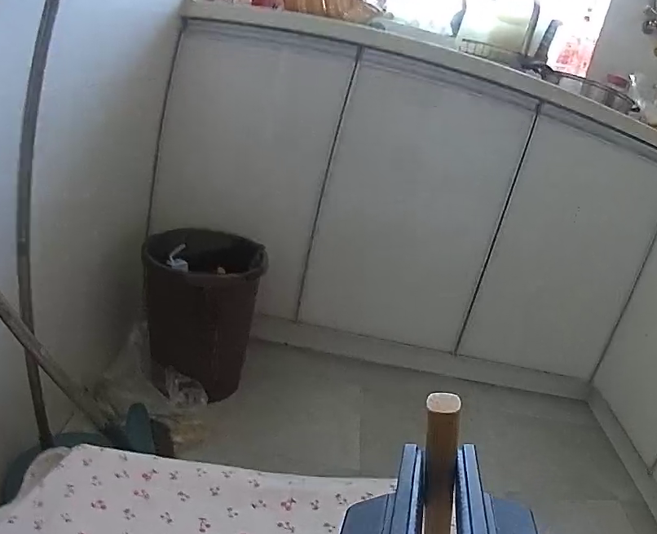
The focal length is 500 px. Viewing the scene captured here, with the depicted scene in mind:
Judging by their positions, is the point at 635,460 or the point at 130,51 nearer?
the point at 130,51

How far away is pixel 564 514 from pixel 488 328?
0.506m

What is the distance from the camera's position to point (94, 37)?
27.56 inches

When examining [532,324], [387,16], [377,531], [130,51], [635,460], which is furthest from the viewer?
[387,16]

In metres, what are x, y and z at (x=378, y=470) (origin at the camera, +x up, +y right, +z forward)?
(-0.396, 0.089, 0.924)

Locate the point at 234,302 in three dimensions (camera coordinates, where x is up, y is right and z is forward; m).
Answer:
(-0.062, -0.179, 0.939)

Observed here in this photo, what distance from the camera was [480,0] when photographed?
1.341 m

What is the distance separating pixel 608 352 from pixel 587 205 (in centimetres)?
42.0

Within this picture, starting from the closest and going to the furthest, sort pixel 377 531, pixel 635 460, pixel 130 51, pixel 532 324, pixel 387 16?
pixel 377 531 → pixel 130 51 → pixel 635 460 → pixel 532 324 → pixel 387 16

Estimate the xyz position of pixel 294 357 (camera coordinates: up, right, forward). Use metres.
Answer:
(-0.223, -0.087, 1.248)

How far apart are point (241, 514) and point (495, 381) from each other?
98.0 cm

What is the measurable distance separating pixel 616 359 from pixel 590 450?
0.825ft

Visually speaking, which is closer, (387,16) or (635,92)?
(635,92)

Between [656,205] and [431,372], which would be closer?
[656,205]

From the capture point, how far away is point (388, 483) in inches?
21.02

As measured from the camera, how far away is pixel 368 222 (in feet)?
3.720

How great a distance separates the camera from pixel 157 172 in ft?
3.694

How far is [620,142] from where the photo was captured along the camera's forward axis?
100.8 cm

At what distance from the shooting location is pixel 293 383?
1.154 meters

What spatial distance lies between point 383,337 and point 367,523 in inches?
45.90

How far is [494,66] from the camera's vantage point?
0.979 metres

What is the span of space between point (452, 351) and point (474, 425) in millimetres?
205

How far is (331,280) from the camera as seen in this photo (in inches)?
46.97
